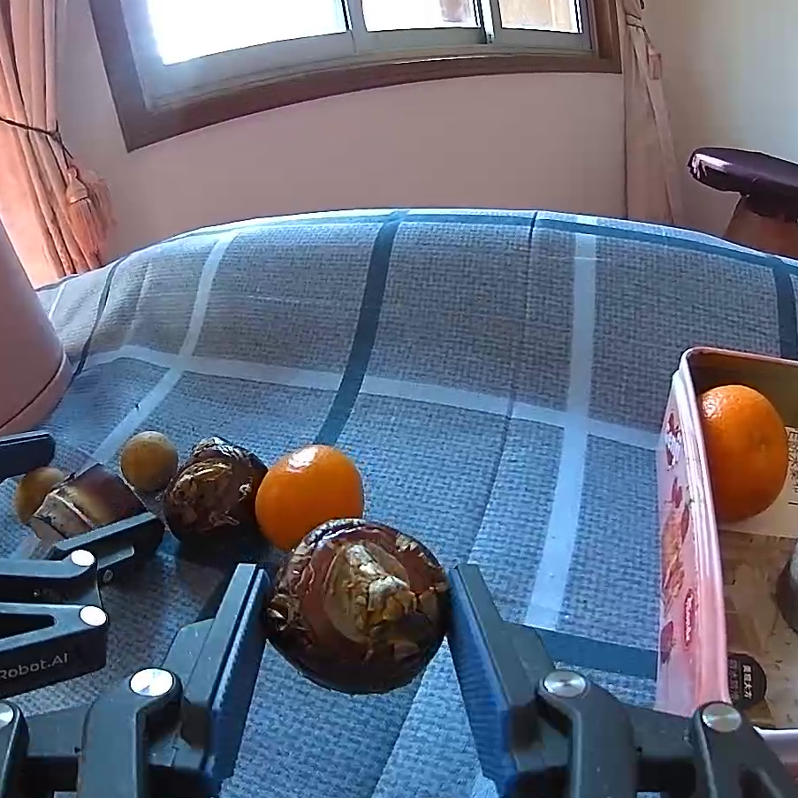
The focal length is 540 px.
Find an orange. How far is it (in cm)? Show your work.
Pixel: (314, 486)
Edges: (256, 517), (356, 469)
Size in the image = √((356 - 256)² + (517 - 469)²) = 111 px
Real size ≈ 3.8 cm
Depth = focal length × real size / size in the image = 540 × 3.8 / 111 = 18.5 cm
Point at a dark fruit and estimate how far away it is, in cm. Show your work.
Pixel: (358, 605)
Edges: (281, 569), (438, 647)
Size in the image = √((438 - 281)² + (647 - 569)²) = 175 px
Real size ≈ 3.7 cm
Depth = focal length × real size / size in the image = 540 × 3.7 / 175 = 11.4 cm
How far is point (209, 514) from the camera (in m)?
0.189
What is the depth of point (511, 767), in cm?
6.4
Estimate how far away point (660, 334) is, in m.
0.214
